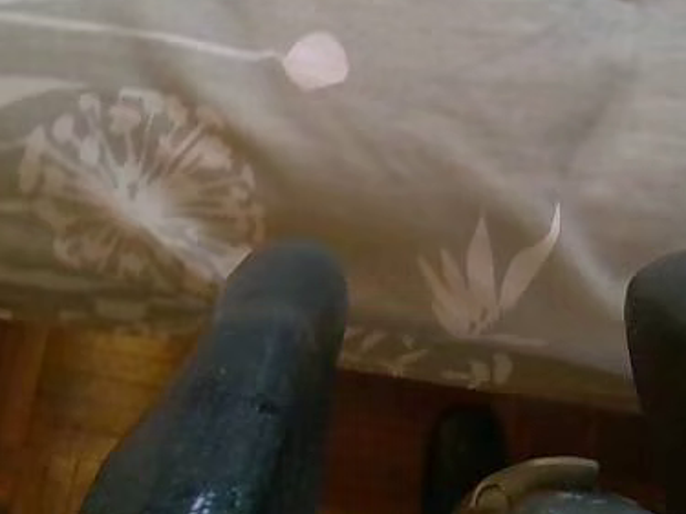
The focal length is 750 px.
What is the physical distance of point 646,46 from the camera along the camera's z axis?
0.223 m

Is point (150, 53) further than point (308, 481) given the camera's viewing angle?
Yes

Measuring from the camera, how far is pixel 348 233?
24.2 centimetres

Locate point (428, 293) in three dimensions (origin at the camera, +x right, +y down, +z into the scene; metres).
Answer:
(0.029, 0.012, 0.248)

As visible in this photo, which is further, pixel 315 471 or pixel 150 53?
pixel 150 53

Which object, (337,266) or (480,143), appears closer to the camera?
(337,266)

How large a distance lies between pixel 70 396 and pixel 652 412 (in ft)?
2.190

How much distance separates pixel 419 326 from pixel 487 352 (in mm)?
26

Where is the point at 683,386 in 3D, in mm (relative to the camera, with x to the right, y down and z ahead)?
(38, 15, 80)

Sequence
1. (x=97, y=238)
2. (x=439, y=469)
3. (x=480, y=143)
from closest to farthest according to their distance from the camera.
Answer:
(x=480, y=143) → (x=97, y=238) → (x=439, y=469)

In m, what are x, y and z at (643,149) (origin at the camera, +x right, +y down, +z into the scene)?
(0.093, -0.034, 0.222)

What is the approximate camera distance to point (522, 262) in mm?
234

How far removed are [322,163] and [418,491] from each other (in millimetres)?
499

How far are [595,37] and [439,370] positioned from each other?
137 millimetres

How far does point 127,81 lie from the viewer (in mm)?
244

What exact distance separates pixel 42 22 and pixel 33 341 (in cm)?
50.7

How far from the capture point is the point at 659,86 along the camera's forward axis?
22.2 cm

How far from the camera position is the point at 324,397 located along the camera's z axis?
0.265 feet

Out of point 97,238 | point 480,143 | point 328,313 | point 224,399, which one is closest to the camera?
point 224,399

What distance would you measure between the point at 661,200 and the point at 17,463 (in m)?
0.637

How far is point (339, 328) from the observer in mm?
93

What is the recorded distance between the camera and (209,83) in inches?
9.46

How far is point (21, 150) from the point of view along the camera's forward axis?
25.2 cm
